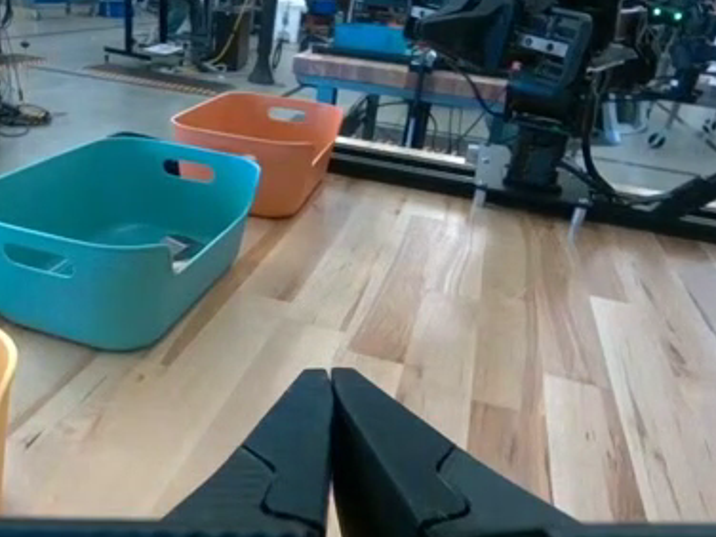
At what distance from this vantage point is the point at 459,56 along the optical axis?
0.542 meters

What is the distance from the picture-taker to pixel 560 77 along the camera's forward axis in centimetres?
53.8

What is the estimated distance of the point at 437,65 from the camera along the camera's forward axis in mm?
1766

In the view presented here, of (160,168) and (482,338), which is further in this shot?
(160,168)

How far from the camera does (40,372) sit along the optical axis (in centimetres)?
33.6

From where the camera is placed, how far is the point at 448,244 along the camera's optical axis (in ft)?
1.978

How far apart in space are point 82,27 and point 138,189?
6121 mm

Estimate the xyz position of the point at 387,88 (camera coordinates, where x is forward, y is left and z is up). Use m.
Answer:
(1.758, -0.077, 0.499)

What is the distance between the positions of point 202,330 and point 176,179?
0.531 ft

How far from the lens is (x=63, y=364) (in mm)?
346

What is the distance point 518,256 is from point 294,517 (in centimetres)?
56.7

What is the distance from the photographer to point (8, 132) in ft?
11.393

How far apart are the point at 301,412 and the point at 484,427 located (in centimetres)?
29.7

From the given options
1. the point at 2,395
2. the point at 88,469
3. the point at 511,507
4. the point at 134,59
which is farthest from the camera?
the point at 134,59

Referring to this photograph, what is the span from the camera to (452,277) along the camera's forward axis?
541 mm

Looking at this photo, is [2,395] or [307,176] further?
[307,176]

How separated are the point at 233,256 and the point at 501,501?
430 mm

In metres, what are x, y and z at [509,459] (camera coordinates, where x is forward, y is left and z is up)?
(0.339, -0.080, -0.103)

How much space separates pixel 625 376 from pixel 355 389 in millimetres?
390

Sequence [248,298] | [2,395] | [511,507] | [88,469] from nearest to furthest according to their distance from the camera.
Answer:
[511,507]
[2,395]
[88,469]
[248,298]

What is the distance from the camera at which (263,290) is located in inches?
18.47

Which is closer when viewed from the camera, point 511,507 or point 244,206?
point 511,507

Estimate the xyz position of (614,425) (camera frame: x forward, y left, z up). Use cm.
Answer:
(38.2, -15.0, -9.3)
